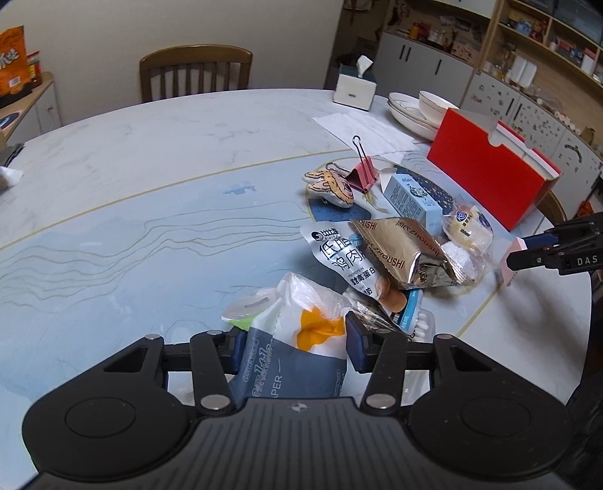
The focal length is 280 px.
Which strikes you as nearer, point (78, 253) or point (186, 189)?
point (78, 253)

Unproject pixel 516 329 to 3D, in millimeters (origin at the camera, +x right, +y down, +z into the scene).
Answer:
(241, 87, 235)

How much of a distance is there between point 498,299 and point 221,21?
4.173 ft

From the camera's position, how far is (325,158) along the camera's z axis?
385 mm

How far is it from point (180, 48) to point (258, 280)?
1083 millimetres

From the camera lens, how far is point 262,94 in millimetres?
543

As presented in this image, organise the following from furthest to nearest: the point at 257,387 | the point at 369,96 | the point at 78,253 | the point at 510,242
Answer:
the point at 369,96, the point at 510,242, the point at 78,253, the point at 257,387

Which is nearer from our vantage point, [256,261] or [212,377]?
[212,377]

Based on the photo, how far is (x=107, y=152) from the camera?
0.319m

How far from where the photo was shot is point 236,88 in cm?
103.8

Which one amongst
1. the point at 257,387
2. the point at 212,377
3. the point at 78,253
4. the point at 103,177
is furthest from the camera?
the point at 103,177

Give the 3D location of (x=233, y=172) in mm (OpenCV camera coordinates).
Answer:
(-79, -95, 325)

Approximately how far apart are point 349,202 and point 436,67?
2.348 m

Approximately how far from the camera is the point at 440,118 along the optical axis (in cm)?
49.5

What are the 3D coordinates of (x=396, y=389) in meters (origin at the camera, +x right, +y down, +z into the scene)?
(0.026, 0.036, 0.064)

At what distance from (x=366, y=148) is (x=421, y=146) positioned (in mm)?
161

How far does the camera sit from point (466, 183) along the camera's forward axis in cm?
41.3

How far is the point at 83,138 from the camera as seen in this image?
341 millimetres

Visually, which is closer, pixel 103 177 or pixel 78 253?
pixel 78 253

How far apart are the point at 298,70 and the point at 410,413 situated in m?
1.497

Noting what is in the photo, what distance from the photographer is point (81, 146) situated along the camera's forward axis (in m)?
0.325

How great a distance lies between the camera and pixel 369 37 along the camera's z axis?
2.181m

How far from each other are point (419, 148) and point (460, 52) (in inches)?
85.35
